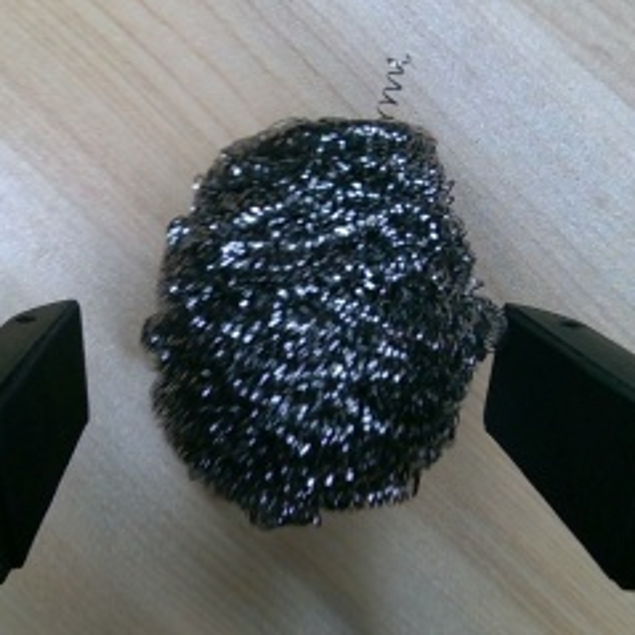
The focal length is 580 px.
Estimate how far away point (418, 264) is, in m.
0.083
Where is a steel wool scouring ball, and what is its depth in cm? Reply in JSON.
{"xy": [322, 330], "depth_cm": 8.0}
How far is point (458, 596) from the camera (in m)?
0.129
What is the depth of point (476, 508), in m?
0.126
